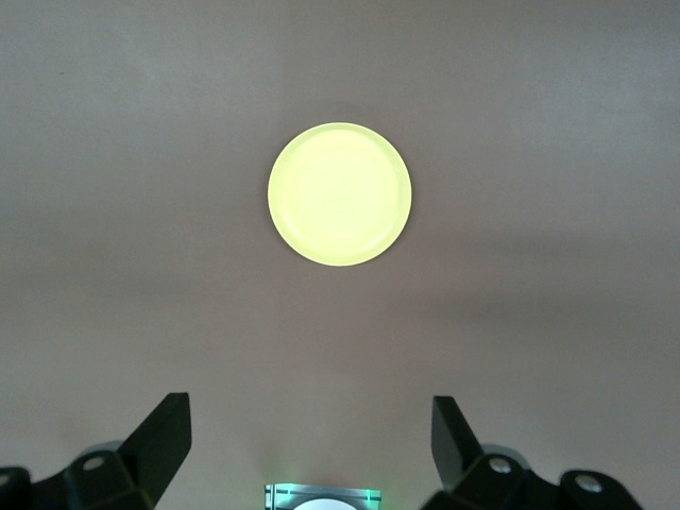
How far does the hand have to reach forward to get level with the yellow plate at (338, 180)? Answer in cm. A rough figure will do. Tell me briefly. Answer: About 39 centimetres, forward only.
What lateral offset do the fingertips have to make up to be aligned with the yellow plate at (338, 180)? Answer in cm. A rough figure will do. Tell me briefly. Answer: Probably 1 centimetre right.
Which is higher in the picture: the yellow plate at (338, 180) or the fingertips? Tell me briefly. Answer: The yellow plate at (338, 180) is higher in the picture.
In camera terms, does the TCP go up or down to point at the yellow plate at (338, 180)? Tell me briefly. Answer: Looks like up.
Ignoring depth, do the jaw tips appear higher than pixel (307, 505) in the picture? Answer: Yes.
